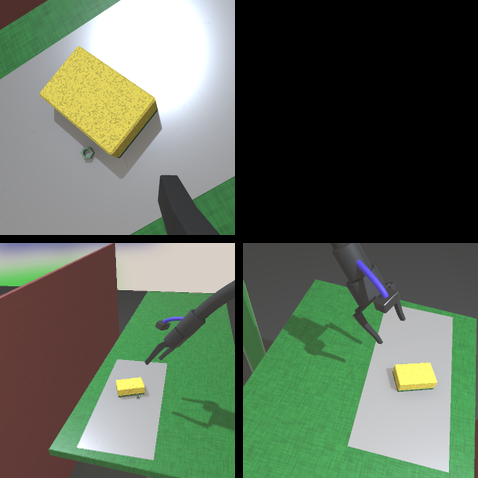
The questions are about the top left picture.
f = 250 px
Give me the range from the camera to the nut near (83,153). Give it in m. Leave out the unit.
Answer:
0.286
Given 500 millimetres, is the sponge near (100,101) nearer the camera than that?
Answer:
Yes.
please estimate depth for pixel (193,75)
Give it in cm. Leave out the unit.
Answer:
28.5
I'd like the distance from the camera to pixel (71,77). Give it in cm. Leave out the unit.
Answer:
27.5
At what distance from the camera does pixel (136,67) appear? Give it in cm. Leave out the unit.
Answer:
30.3
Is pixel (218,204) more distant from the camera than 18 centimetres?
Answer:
Yes.
